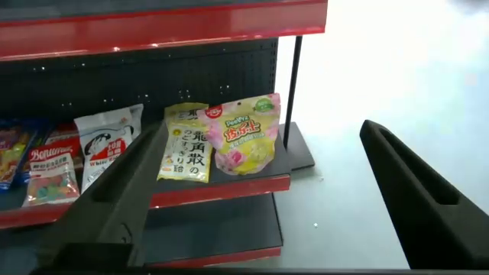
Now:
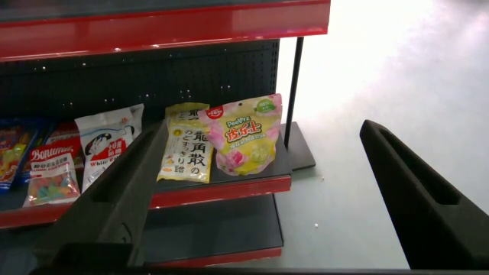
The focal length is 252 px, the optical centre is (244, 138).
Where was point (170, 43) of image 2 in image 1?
[169, 42]
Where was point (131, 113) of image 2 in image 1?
[131, 113]
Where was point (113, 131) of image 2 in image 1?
[112, 130]
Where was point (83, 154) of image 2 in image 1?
[83, 154]
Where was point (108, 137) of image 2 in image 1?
[108, 137]
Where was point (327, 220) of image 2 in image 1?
[326, 219]
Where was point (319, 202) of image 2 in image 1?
[319, 202]
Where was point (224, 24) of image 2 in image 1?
[222, 24]
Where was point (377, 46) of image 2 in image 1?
[375, 46]
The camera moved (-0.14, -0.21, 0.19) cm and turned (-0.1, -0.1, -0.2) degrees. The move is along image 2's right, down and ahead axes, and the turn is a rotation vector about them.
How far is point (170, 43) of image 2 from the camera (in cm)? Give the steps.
In image 1: (169, 42)
Lens distortion: small
Without the rotation = (169, 42) rotated by (0.1, 0.1, 0.2) degrees = (170, 41)
Shift in y = 41 − 43 = -2 px, too small to triangulate
Depth ≈ 28.5 cm
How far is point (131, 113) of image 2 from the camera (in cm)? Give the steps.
In image 1: (131, 113)
Lens distortion: small
Without the rotation = (131, 113) rotated by (0.1, 0.1, 0.2) degrees = (132, 112)
Shift in x = 132 − 131 = 1 px, too small to triangulate
Depth ≈ 70.5 cm
